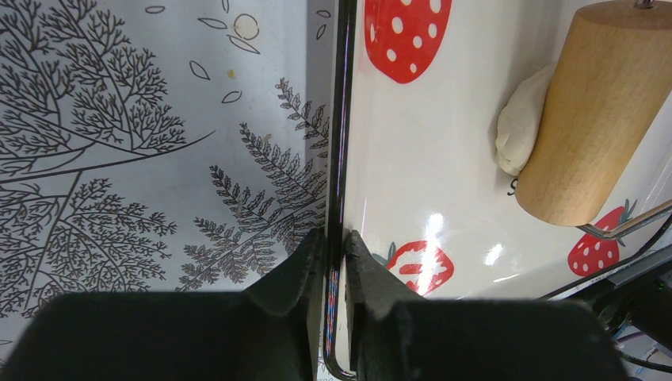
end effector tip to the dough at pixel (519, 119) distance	10.3 cm
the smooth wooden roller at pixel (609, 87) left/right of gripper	right
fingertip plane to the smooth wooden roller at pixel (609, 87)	3.1 cm
